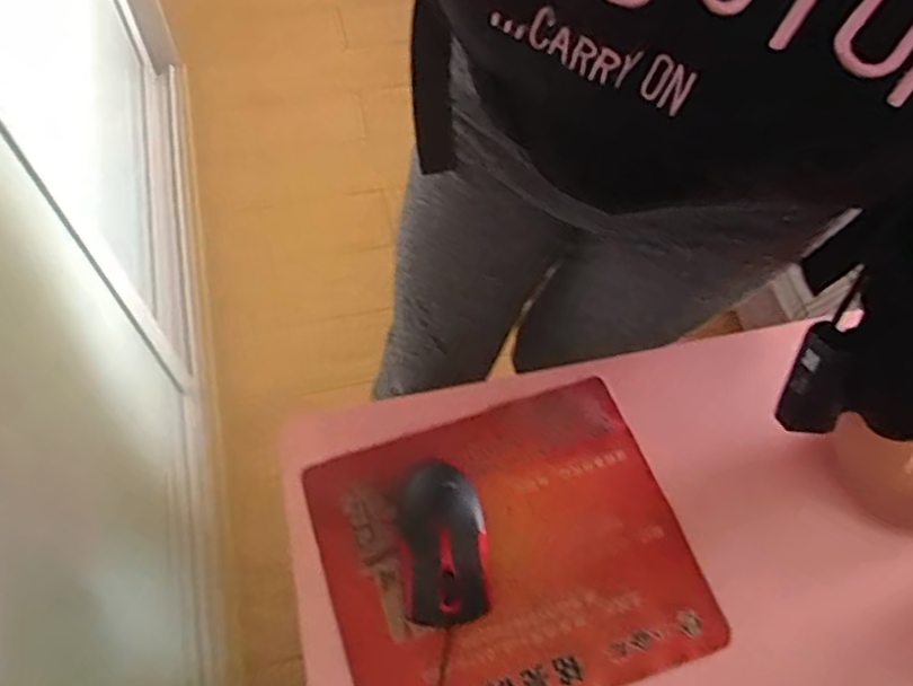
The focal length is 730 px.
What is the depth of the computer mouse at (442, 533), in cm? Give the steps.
Edge pixels: (432, 459), (454, 626)
True size ≈ 11.0 cm
Size in pixels = √((454 − 432)² + (626 − 459)²) = 168 px
Distance = focal length × true size ÷ size in pixels = 730 × 11.0 ÷ 168 = 47.8 cm
